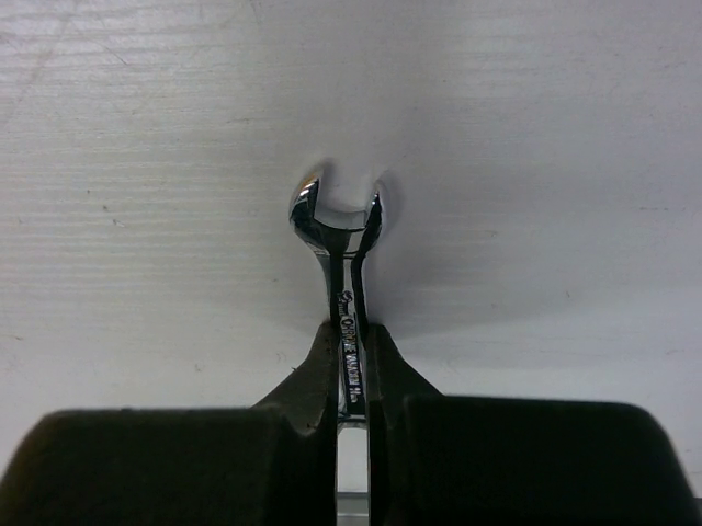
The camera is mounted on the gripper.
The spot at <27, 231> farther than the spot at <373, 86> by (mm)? 31 millimetres
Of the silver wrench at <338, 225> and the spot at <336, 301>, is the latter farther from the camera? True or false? True
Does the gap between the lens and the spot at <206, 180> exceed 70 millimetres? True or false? True
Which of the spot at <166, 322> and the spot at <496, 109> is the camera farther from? The spot at <166, 322>
